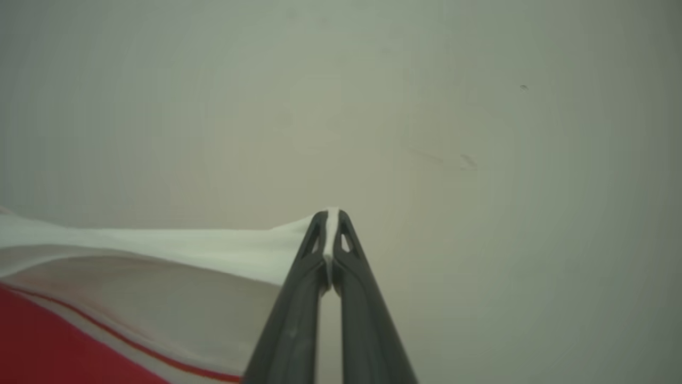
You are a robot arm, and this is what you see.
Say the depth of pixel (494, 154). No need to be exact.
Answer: Roughly 7 inches
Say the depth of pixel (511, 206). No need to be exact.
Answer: Roughly 7 inches
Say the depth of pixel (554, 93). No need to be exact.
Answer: Roughly 7 inches
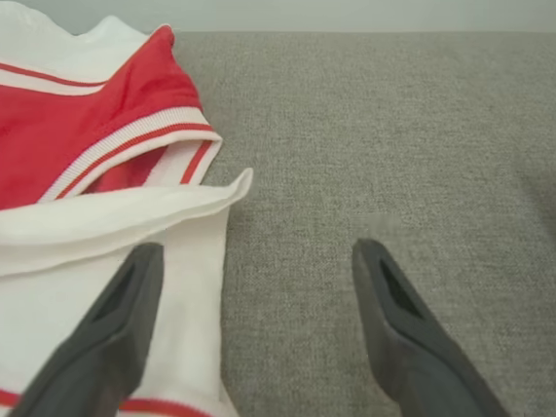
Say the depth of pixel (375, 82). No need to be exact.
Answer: Roughly 10 inches
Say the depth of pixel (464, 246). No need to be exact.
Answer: Roughly 6 inches
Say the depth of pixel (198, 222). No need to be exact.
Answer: Roughly 6 inches
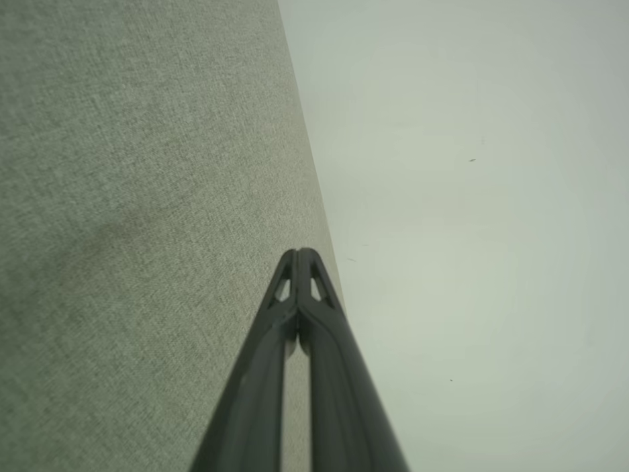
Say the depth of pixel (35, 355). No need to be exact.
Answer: Roughly 4 inches
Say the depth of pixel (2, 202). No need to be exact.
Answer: Roughly 3 inches
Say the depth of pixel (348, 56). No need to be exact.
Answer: Roughly 18 inches
